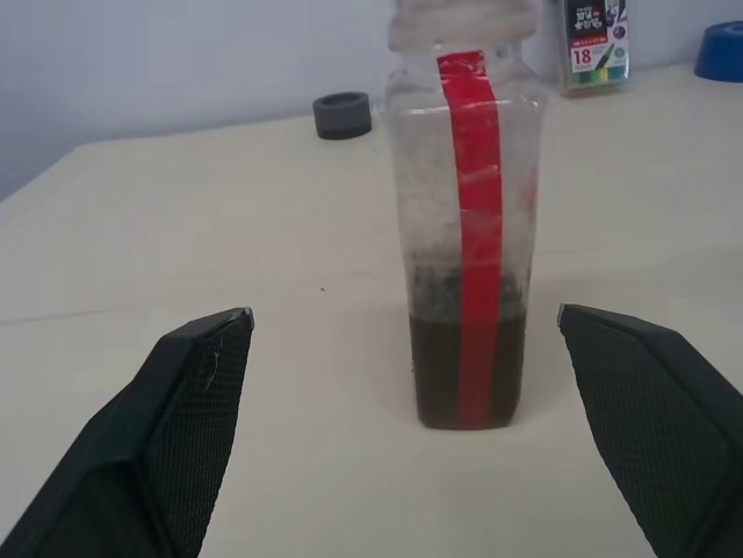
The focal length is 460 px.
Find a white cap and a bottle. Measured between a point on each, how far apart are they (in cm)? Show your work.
White cap: pixel (424, 23), depth ≈ 12.1 cm
Bottle: pixel (466, 99), depth ≈ 12.1 cm
Difference across the image ≈ 2.3 cm
Depth difference = 12.1 - 12.1 = 0.0 cm
Total distance = √(difference across the image² + depth difference²) = √(2.3² + 0.0²) = 2.3 cm
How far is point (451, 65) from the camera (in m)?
0.12
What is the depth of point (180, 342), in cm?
7.5
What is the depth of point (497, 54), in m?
0.12
